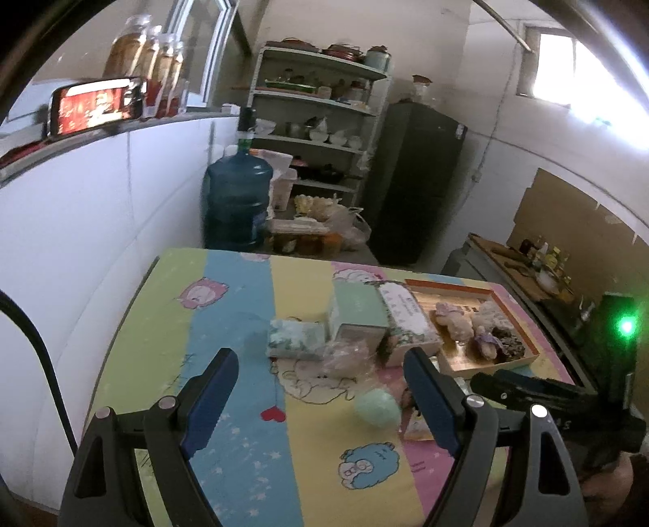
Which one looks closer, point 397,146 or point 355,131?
point 397,146

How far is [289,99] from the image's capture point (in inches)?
62.60

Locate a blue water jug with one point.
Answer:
(237,202)

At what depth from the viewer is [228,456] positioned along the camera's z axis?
0.646 feet

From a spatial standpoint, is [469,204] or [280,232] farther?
[469,204]

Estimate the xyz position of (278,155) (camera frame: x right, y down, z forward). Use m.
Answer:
(-0.229, -0.661, 1.156)

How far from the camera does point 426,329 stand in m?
0.329

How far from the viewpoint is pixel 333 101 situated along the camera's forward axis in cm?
147.8

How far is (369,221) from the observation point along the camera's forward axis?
211.4 centimetres

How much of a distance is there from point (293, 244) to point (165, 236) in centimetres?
61.7

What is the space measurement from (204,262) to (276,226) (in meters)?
0.614

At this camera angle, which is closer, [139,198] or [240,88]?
[139,198]

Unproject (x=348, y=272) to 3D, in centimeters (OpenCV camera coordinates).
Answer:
(5.4, -2.3, 51.6)

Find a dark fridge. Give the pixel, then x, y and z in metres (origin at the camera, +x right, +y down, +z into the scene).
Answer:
[413, 183], at (0.742, -0.815, 1.816)

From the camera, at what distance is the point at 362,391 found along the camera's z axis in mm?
298

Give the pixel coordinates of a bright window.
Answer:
(568, 69)

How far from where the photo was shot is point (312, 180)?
76.54 inches

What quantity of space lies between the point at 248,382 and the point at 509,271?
1246mm

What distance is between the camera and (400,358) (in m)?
0.325

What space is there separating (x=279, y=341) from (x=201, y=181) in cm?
75.0
